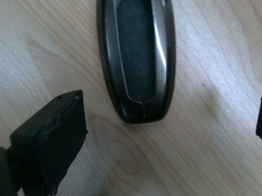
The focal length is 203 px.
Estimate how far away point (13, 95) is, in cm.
12.2
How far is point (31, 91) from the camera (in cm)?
12.2
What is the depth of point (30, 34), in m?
0.120
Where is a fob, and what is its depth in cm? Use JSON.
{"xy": [137, 46], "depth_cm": 10.7}
